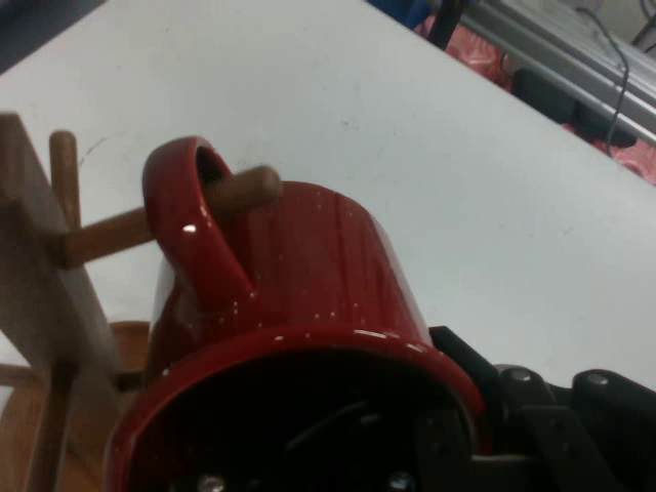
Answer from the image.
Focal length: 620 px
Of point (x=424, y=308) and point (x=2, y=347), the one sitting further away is point (x=424, y=308).
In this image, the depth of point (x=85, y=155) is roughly 50.0 cm.
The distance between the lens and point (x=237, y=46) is 58.3 cm.
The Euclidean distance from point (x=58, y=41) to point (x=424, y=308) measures 39.0 cm.
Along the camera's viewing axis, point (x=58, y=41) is 54.6 cm out.
